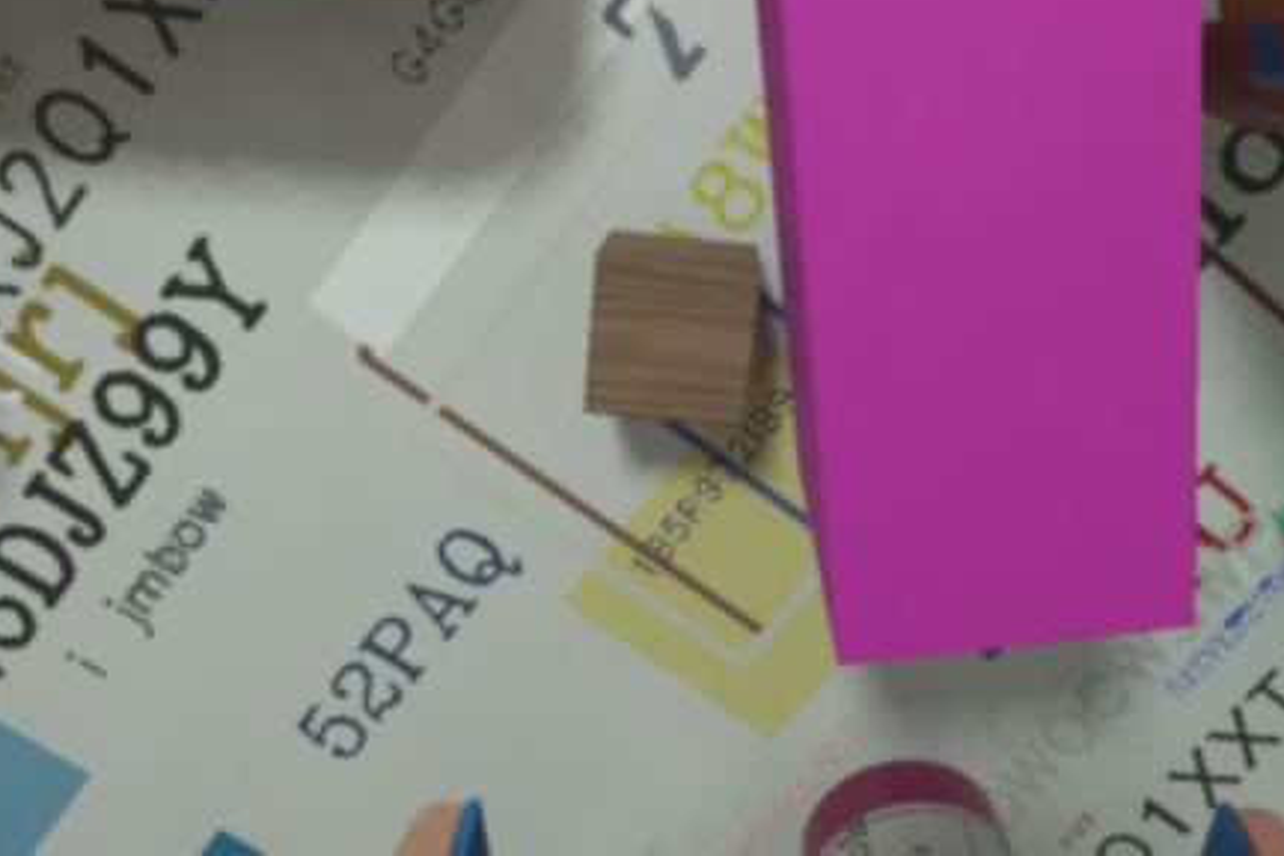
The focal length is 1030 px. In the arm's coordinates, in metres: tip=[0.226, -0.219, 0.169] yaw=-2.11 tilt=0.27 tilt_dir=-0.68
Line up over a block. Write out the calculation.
Block: at (673, 328)
Going straight down, the gripper lands at: (778, 423)
Error right in the picture ≈ -0.021 m
Error up in the picture ≈ 0.028 m
Picture right, in the arm's axes = (cos(yaw), sin(yaw)) = (cos(-2.11), sin(-2.11)) = (-0.513, -0.858)
Picture up, in the arm's axes = (-sin(yaw), cos(yaw)) = (0.858, -0.513)
Move = error right × picture right + error up × picture up = -0.021 × (-0.513, -0.858) + 0.028 × (0.858, -0.513) = (0.035, 0.004) m
Target = tip + move = (0.226, -0.219) + (0.035, 0.004) = (0.261, -0.215) m
Distance to move = √(0.035² + 0.004²) = 0.035 m
Lined up before the move (within 0.02 m)? 0.035 ≥ 0.02, so no
